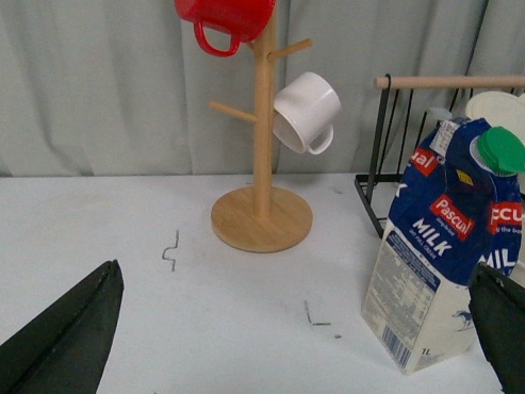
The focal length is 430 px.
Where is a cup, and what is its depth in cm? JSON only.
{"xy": [307, 105], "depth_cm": 45.8}
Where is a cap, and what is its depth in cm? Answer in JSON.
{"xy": [501, 148], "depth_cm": 26.4}
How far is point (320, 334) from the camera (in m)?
0.390
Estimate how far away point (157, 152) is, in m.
0.594
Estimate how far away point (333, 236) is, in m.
0.513
